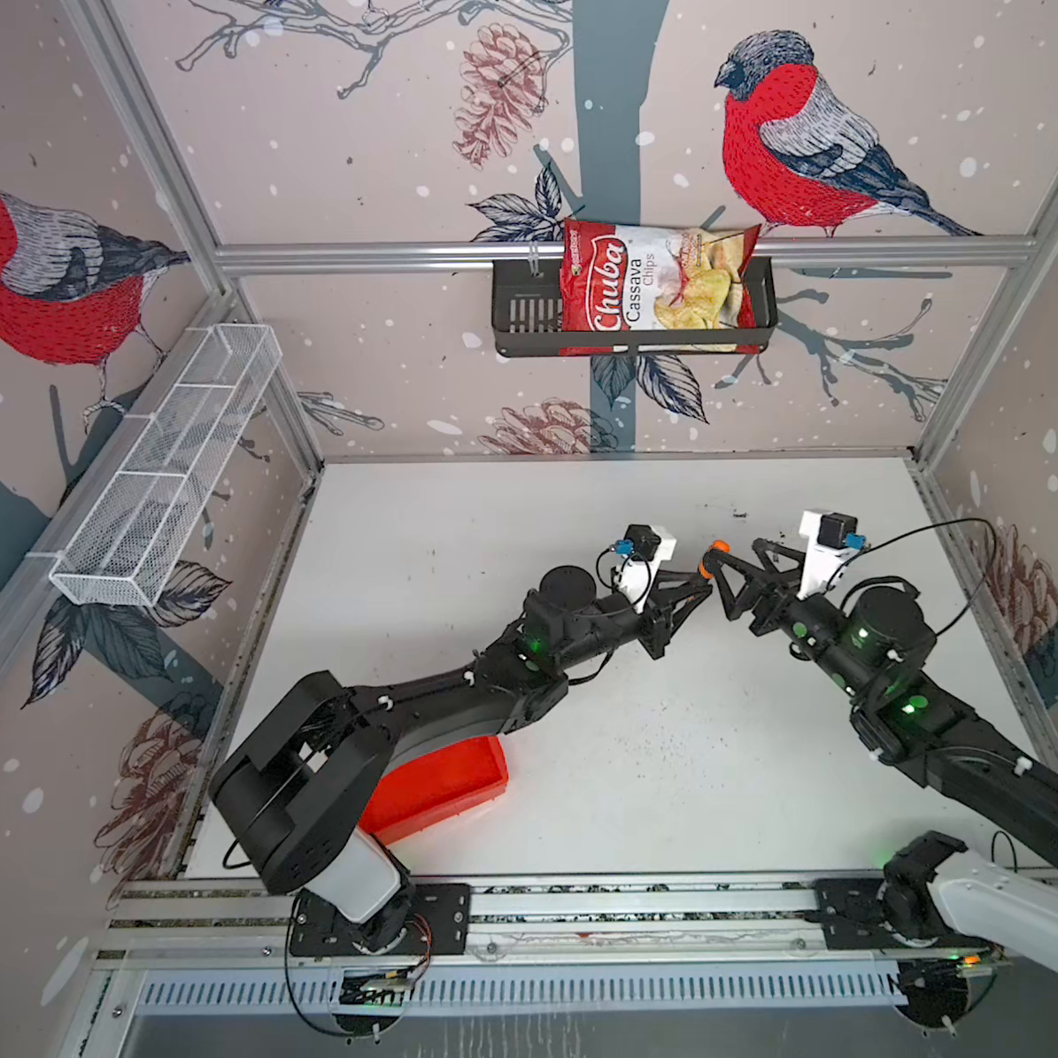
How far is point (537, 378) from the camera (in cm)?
114.8
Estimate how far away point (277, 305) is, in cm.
102.6
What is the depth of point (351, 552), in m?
1.107
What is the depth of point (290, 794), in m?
0.458
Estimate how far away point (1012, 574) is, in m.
1.031
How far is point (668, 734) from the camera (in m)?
0.892
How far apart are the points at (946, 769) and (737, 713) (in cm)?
38.4
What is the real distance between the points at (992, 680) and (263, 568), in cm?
119.2
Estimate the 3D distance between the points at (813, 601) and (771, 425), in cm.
62.9
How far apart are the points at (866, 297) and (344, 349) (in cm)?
86.7
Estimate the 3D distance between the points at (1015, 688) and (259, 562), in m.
1.247
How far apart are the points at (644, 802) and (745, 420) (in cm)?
71.2
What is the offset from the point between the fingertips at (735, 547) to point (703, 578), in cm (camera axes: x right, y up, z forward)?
-3.7, -3.6, 0.0
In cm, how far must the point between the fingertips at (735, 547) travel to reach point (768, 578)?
9.9
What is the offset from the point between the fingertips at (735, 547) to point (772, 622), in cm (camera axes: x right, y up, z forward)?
2.3, -7.5, -7.1
